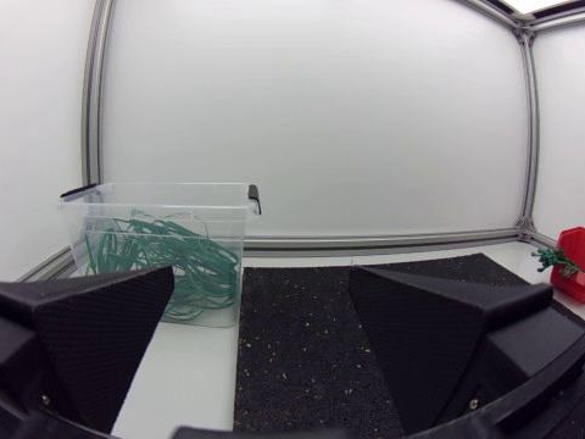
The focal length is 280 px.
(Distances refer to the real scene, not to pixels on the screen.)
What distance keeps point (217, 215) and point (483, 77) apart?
2.840 feet

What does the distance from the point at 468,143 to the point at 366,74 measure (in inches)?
14.63

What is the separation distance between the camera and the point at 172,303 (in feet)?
1.077

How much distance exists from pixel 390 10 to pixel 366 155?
1.325 feet

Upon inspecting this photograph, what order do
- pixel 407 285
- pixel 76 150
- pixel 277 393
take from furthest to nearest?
1. pixel 76 150
2. pixel 277 393
3. pixel 407 285

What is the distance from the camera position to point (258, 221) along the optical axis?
25.12 inches

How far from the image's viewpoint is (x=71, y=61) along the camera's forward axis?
1.222 ft

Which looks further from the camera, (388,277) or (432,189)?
(432,189)

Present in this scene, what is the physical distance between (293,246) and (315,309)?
0.239 meters

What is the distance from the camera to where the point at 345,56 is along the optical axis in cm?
55.9

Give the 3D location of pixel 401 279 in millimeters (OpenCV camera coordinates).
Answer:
(33, 18, 77)

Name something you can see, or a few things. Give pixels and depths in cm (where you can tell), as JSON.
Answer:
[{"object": "bin", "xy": [163, 245], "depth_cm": 29.8}, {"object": "red box", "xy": [583, 259]}]

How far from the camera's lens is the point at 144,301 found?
0.077 metres

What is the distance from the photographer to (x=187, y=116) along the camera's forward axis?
0.549 metres

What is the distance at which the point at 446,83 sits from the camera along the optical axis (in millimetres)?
610

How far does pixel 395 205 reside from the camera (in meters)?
0.679

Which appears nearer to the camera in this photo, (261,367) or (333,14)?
(261,367)

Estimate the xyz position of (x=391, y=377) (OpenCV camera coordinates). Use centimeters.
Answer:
(3.2, 4.9, 7.2)
